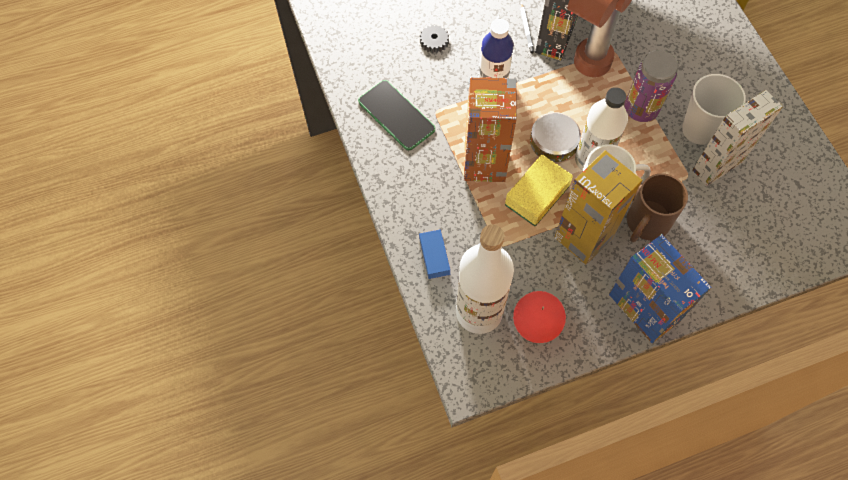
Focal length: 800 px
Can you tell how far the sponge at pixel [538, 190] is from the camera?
1.34 metres.
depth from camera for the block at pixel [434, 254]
1.32 metres.
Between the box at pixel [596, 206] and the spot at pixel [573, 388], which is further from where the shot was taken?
The spot at pixel [573, 388].
